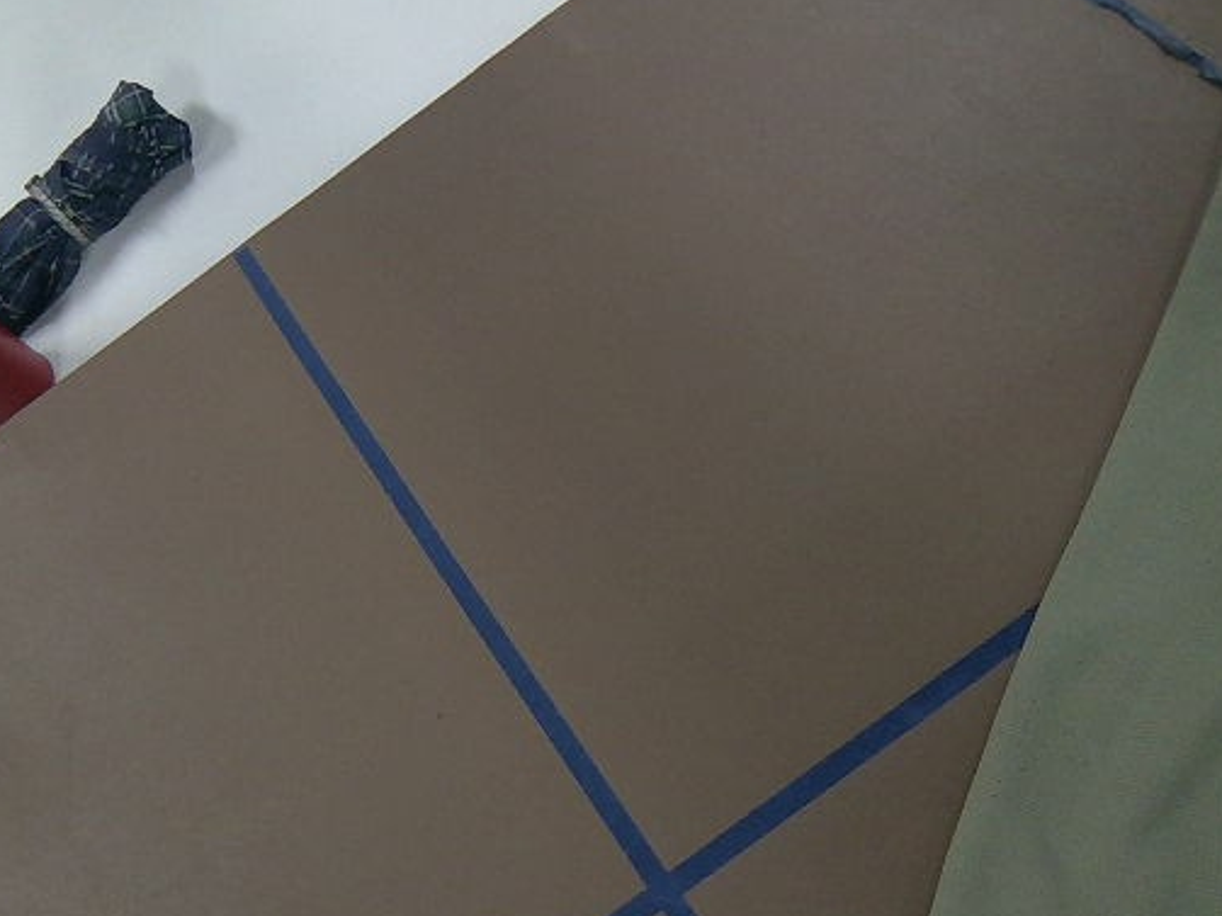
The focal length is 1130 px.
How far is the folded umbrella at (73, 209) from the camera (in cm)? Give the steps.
Physical size ≈ 6.0 cm
Edges: (37, 176), (101, 235)
Apparent size = √((101 - 37)² + (235 - 176)²) = 87 px
Distance from the camera = focal length × physical size / apparent size = 1130 × 6.0 / 87 = 77.9 cm
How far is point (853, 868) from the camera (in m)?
0.427
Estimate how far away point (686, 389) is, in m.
0.515
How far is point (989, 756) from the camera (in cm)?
42.6
